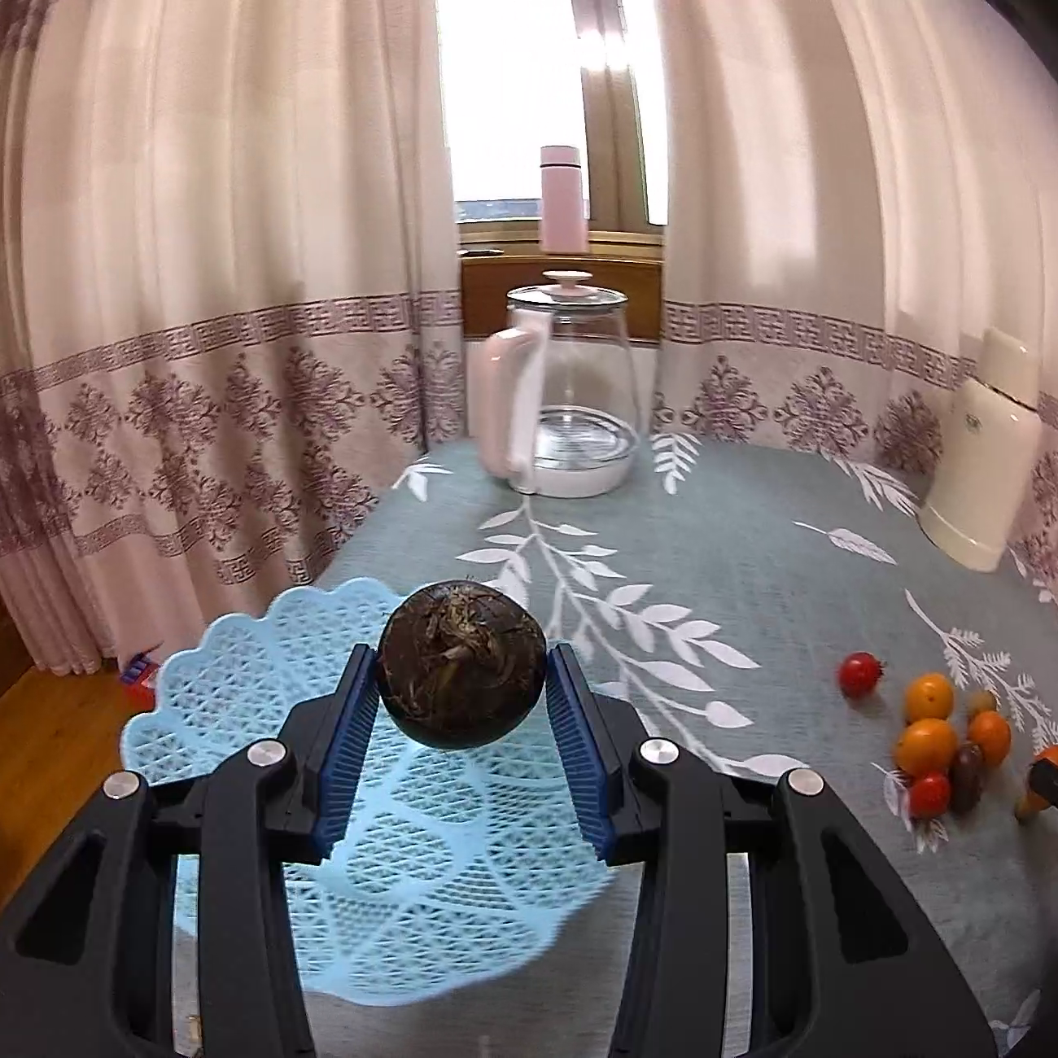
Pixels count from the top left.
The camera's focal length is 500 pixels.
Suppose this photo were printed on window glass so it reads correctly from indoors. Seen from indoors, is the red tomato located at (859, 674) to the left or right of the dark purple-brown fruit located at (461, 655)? right
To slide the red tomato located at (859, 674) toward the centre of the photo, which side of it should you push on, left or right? right
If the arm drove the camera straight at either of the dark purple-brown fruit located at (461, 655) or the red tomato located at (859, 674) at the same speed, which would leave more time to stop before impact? the red tomato
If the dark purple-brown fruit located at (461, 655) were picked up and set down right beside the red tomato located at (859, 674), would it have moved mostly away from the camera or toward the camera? away from the camera
